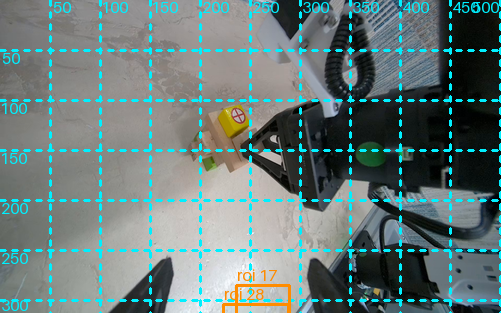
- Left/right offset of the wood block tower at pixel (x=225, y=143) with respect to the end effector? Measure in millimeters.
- From here, 17 millimetres left.
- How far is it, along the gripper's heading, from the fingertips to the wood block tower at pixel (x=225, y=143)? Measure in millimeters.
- 137 millimetres ahead.
